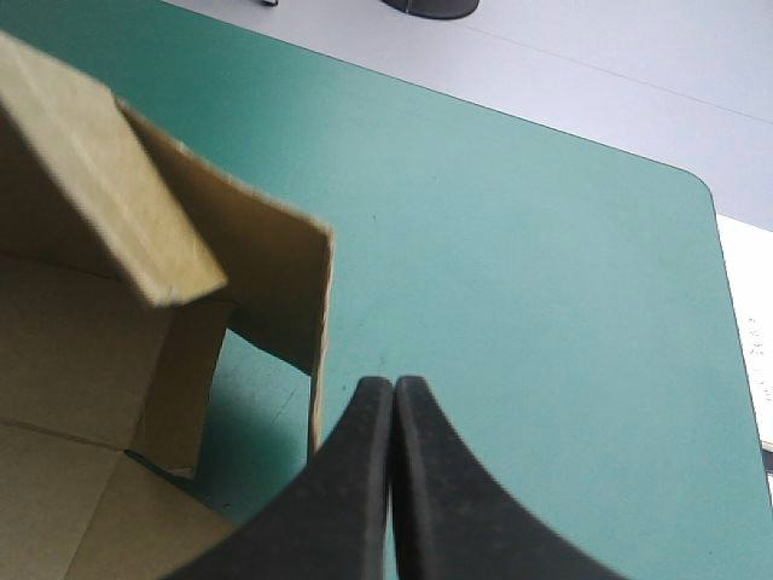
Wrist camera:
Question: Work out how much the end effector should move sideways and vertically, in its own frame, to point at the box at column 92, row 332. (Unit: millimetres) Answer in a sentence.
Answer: Aligning the claw with the box at column 92, row 332 in the gripper's own frame takes 190 mm left and 106 mm down.

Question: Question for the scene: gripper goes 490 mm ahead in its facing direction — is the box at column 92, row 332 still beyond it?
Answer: no

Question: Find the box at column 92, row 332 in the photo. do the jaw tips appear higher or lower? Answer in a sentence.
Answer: The jaw tips are lower in the photo.

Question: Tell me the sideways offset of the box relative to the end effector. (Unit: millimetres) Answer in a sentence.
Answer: Measured left/right from the fingertips, the box sits 190 mm left.

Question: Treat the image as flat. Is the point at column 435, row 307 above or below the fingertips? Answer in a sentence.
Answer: The point at column 435, row 307 appears above the fingertips in the image.

